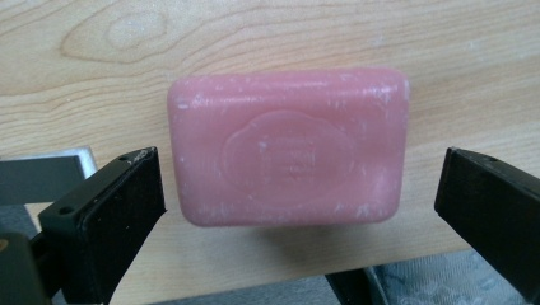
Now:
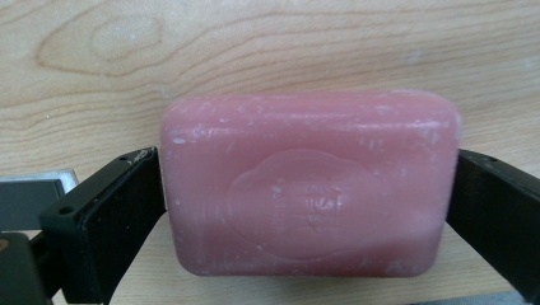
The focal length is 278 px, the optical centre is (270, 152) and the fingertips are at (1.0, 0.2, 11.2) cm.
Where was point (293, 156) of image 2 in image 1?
[276, 118]
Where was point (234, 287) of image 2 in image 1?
[232, 252]
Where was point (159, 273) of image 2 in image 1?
[165, 241]
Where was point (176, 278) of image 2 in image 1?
[180, 245]
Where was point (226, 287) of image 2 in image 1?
[225, 252]
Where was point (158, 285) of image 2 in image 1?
[164, 252]
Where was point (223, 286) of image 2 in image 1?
[222, 251]
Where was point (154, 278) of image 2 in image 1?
[160, 246]
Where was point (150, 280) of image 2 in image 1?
[157, 247]
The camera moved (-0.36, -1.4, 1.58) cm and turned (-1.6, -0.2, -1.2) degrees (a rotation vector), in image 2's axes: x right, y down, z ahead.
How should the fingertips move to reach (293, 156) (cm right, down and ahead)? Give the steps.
Same point in image 1: (276, 118)
Lens distortion: small
Without the rotation = (276, 118) rotated by (1.6, 0.2, 1.2) degrees = (278, 110)
Shift in y = 110 - 156 = -46 px
Pixels from centre = 110 - 152 = -42 px
Depth = (focal length * move down - pixels from centre * move ahead) / shift = (278 * (-1.4) - (-42) * 1.58) / (-46) = (-389.2 - (-66.36)) / (-46) = -322.84 / (-46) = 7.0 cm
Right of the camera = (x - centre x) * depth / focal length = (293 - 270) * 7.0 / 278 = 0.6 cm
Down from the camera = (y - centre y) * depth / focal length = (156 - 152) * 7.0 / 278 = 0.1 cm
From the fingertips = (right, down, depth) - fingertips = (0.6, 0.1, 7.0) - (1.0, 0.2, 11.2) = (-0.4, -0.1, -4.2) cm
Between the fingers? maybe
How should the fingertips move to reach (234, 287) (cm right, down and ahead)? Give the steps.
Same point in image 1: (232, 252)
Lens distortion: small
Without the rotation = (232, 252) rotated by (1.6, 0.2, 1.2) degrees = (231, 242)
Shift in y = 242 - 287 = -45 px
Pixels from centre = 242 - 152 = 90 px
Depth = (focal length * move down - pixels from centre * move ahead) / shift = (278 * (-1.4) - 90 * 1.58) / (-45) = (-389.2 - 142.2) / (-45) = -531.4 / (-45) = 11.8 cm
Right of the camera = (x - centre x) * depth / focal length = (234 - 270) * 11.8 / 278 = -1.5 cm
Down from the camera = (y - centre y) * depth / focal length = (287 - 152) * 11.8 / 278 = 5.7 cm
From the fingertips = (right, down, depth) - fingertips = (-1.5, 5.7, 11.8) - (1.0, 0.2, 11.2) = (-2.5, 5.5, 0.6) cm
Between the fingers? no
